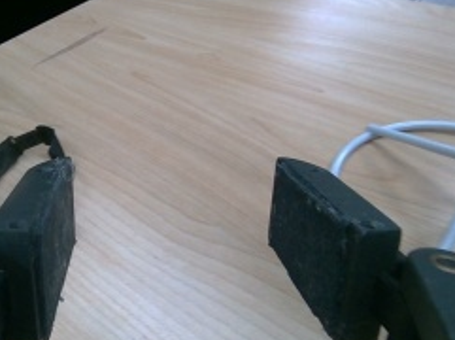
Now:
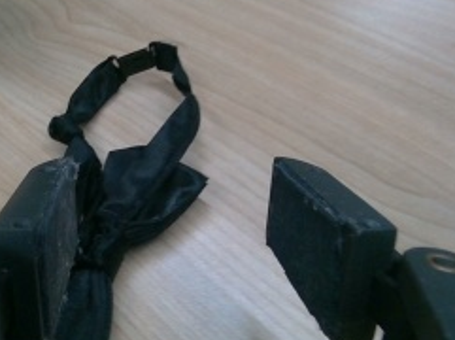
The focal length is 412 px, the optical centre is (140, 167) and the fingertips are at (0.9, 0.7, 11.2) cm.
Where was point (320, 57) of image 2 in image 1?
[163, 130]
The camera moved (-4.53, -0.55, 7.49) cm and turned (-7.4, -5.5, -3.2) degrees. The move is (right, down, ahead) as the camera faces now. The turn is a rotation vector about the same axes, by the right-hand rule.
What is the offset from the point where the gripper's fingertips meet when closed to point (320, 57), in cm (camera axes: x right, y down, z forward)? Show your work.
Match in image 1: (163, 130)
Lens distortion: small
With the camera's turn undone = (163, 130) rotated by (7.4, 5.5, 3.2) degrees = (208, 77)
Shift in x = 208 - 320 = -112 px
Pixels from centre = 208 - 140 = 68 px
Depth = (focal length × move right - pixels from centre × move ahead) / shift = (412 × (-4.53) - 68 × 7.49) / (-112) = (-1866.36 - 509.32) / (-112) = -2375.68 / (-112) = 21.2 cm
Right of the camera = (x - centre x) × depth / focal length = (320 - 140) × 21.2 / 412 = 9.3 cm
Down from the camera = (y - centre y) × depth / focal length = (57 - 167) × 21.2 / 412 = -5.7 cm
Offset = (right, down, depth) - fingertips = (9.3, -5.7, 21.2) - (0.9, 0.7, 11.2) = (8.4, -6.4, 10.0) cm
If I closed now, would that point be between the fingertips? no
